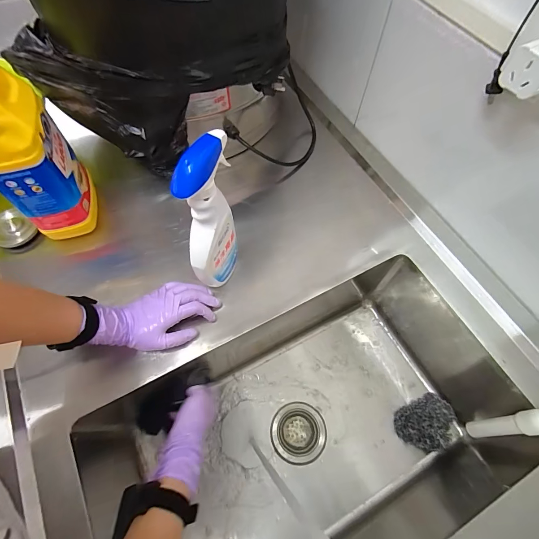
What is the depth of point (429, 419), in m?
0.635
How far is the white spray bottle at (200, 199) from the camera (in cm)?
44.4
